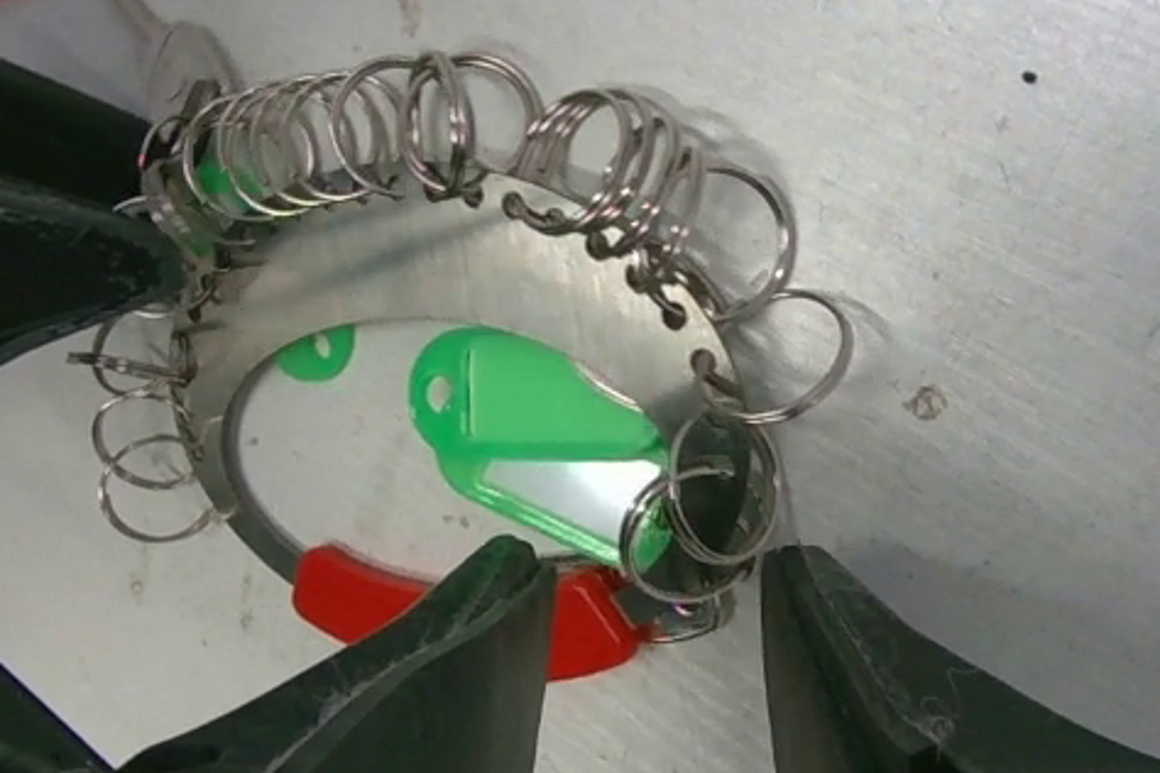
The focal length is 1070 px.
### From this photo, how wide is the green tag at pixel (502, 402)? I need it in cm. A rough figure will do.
2 cm

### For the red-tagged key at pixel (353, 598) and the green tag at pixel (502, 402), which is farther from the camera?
the red-tagged key

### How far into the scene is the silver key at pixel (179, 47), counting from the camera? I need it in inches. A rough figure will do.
8 in

